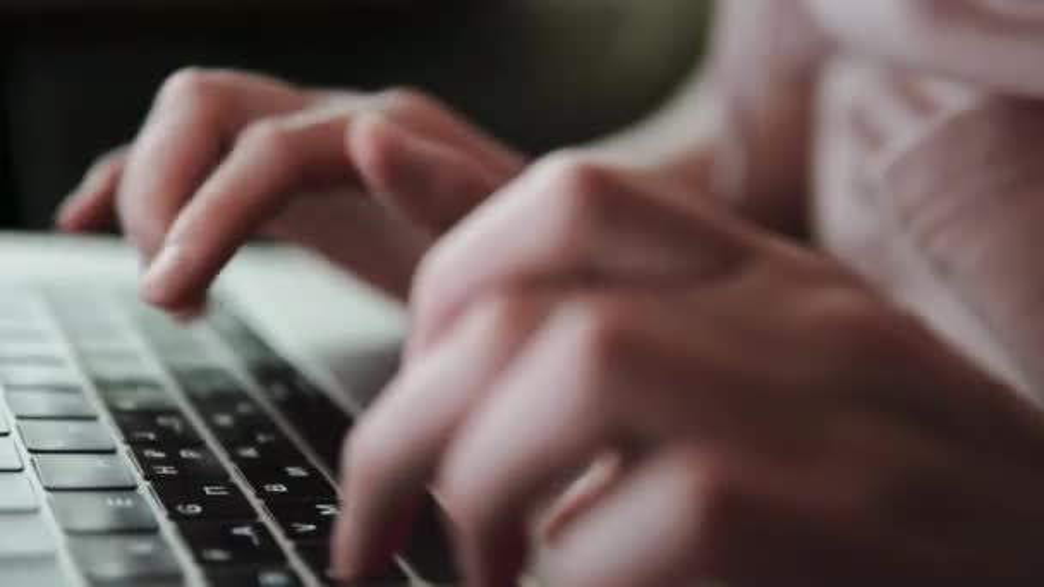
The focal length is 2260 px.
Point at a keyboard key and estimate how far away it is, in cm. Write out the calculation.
Position in the image: (103, 514)
Edges: (52, 507), (155, 519)
Apparent span = √((155 - 52)² + (519 - 507)²) = 104 px
Real span ≈ 1.5 cm
Distance = focal length × real span / apparent span = 2260 × 1.5 / 104 = 32.6 cm
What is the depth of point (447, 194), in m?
0.352
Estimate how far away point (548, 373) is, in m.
0.263
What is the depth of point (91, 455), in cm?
35.5
